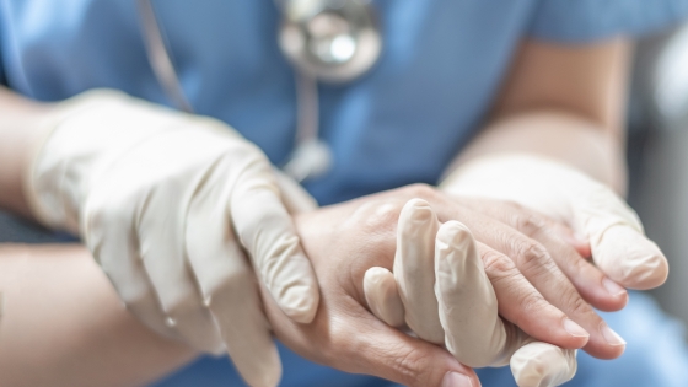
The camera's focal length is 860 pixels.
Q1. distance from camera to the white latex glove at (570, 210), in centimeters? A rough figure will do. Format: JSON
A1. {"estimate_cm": 47}

